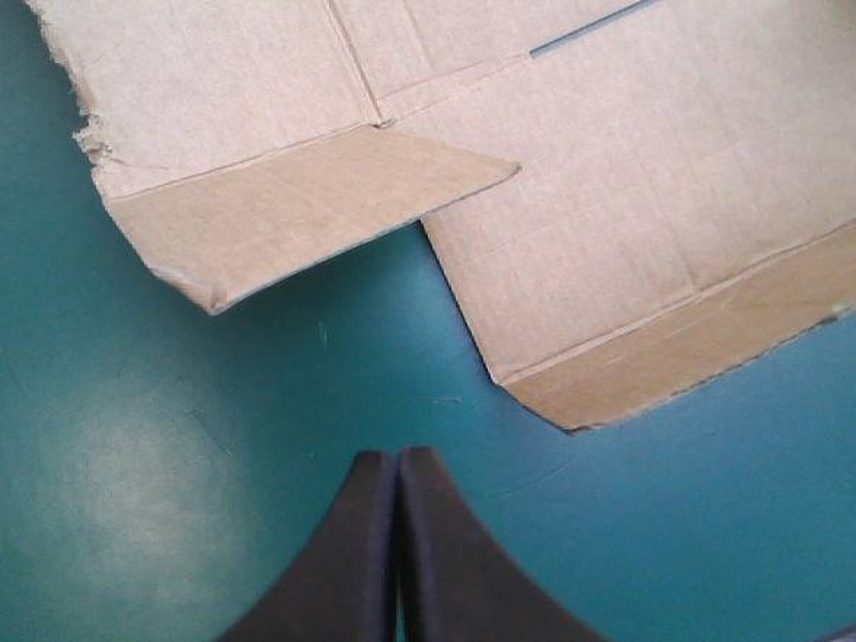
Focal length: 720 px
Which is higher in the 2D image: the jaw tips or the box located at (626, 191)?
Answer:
In the 2D image, the box located at (626, 191) appears higher than the jaw tips.
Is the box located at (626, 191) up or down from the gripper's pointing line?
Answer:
The gripper should go up.
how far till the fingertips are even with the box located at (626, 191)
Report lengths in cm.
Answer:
Roughly 14.6 cm.
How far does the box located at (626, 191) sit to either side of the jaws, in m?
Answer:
It's 0.082 m right.
